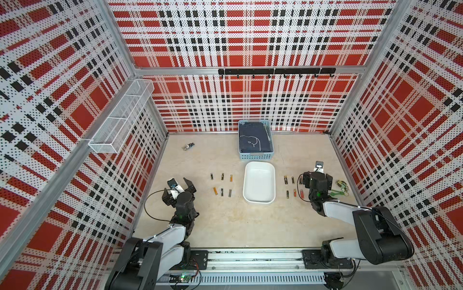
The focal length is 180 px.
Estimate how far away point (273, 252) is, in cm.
77.9
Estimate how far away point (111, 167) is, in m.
0.767
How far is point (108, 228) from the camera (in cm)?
74.1
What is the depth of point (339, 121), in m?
1.166
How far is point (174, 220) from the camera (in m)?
0.687
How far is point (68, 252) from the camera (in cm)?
57.6
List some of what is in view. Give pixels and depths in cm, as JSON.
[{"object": "white wire mesh shelf", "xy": [112, 135], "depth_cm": 70.7}, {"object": "small toy figure keychain", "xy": [185, 148], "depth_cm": 113.0}, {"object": "black hook rail", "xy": [316, 70], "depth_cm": 90.1}, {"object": "folded dark blue garment", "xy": [254, 137], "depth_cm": 109.7}]
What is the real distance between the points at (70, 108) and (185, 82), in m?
0.527
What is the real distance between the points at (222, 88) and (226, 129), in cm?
33.3
